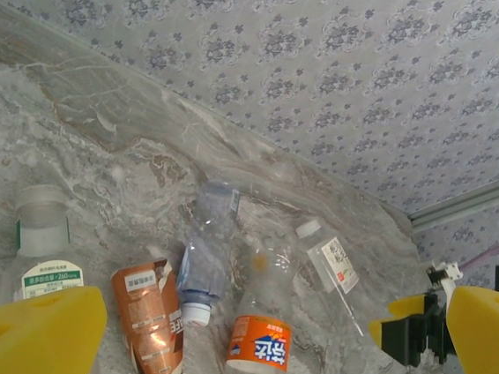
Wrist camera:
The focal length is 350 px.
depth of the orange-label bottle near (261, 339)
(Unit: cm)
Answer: Looks like 38.4 cm.
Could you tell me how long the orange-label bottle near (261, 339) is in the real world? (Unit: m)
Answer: 0.068 m.
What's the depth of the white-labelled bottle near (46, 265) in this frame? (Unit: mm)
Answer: 279 mm, roughly.
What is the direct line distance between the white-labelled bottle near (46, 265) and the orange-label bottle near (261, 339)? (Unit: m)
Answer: The distance is about 0.229 m.
